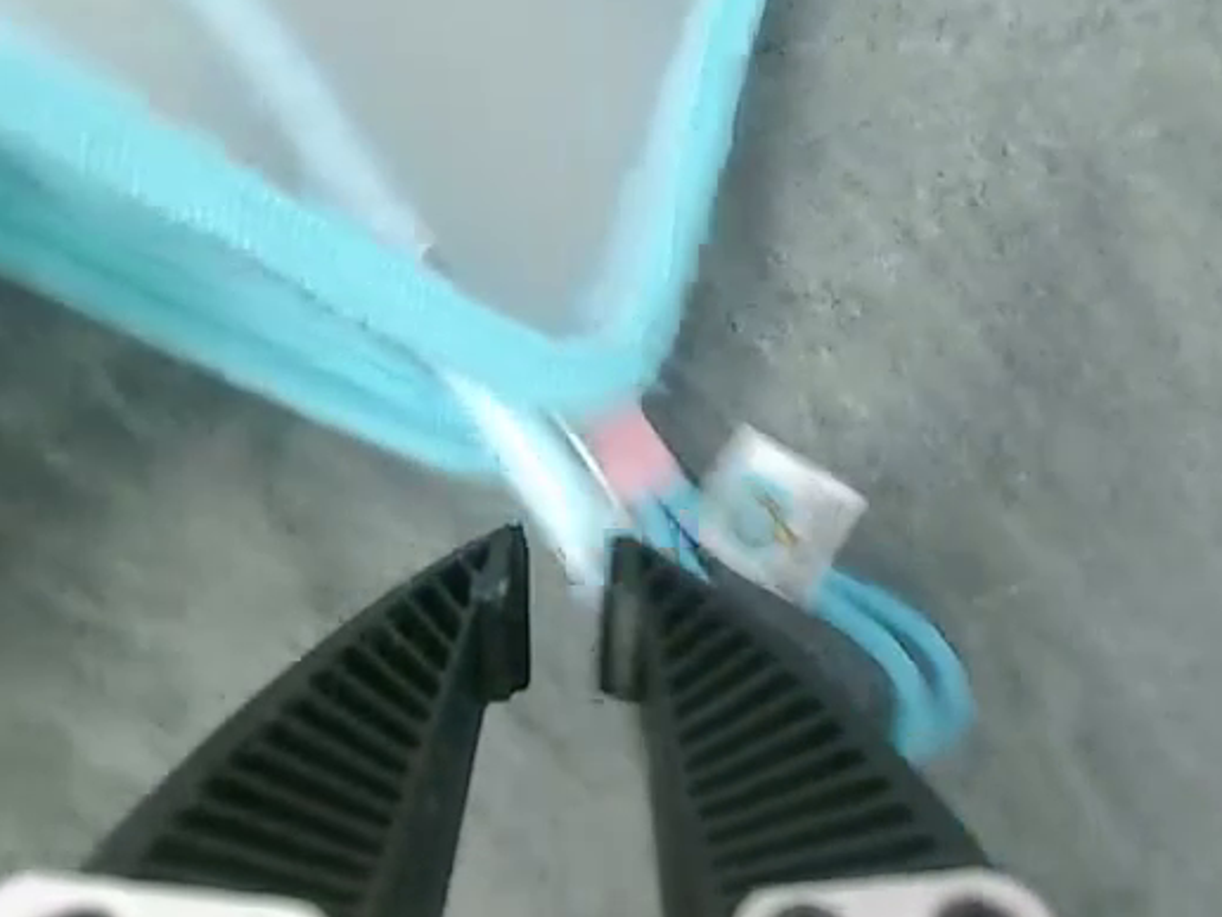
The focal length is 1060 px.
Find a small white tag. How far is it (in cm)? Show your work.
Location: (780, 515)
Edge pixels: (708, 478), (834, 553)
Size in the image = √((834 - 708)² + (553 - 478)²) = 147 px
Actual size ≈ 3.3 cm
Distance from the camera = focal length · actual size / size in the image = 1060 · 3.3 / 147 = 23.8 cm
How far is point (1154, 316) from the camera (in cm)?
26.2
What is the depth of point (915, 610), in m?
0.239
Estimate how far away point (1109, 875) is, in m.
0.241
